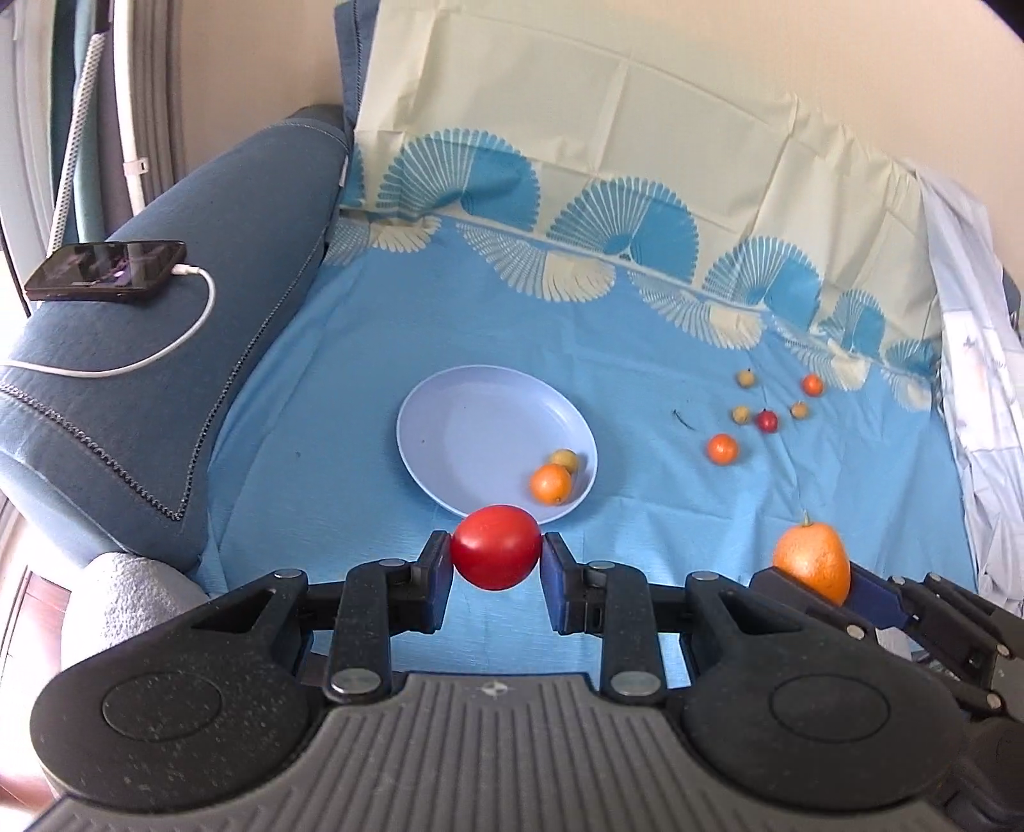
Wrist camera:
Query: Which would survive longer if the image were gradually cropped from the right: the red tomato near x=496, y=547 or the phone?
Result: the phone
Query: If the image were flipped so that left becomes right, which side of the phone would the small orange fruit near x=549, y=484 be on, right or left?
Result: left
Query: Suppose scene points in front of the lens get negative z values. Which object's z is the maximum of the two, the phone or the small orange fruit near x=549, y=484?
Result: the phone
Query: Were the two exactly the same model, which would appear tinier in this gripper's view, the small orange fruit near x=549, y=484 or the red tomato near x=496, y=547?
Result: the small orange fruit
